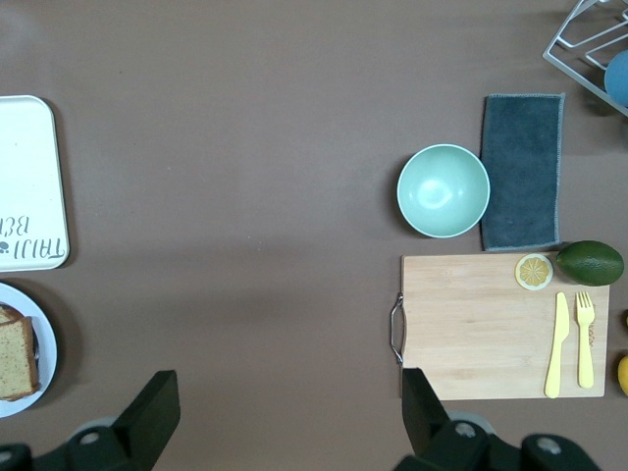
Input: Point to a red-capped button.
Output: This photo doesn't show any red-capped button.
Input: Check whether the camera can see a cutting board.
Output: yes
